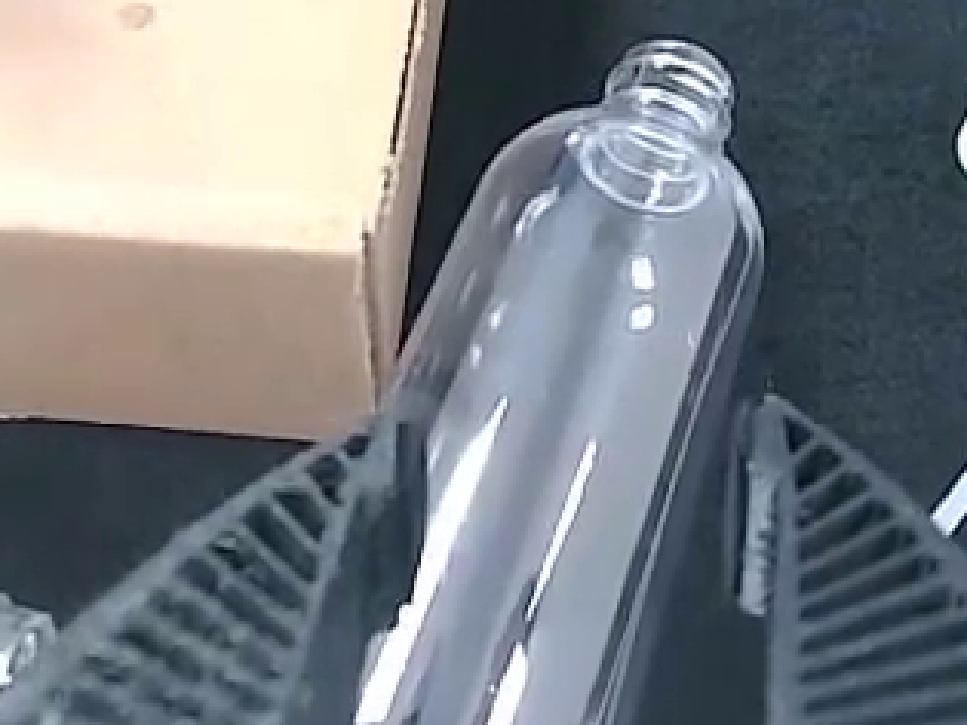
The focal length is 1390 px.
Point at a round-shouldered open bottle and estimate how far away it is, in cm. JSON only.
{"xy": [575, 324], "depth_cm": 17.2}
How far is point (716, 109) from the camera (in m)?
0.199
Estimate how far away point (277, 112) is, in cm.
22.9
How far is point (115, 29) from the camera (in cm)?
23.7
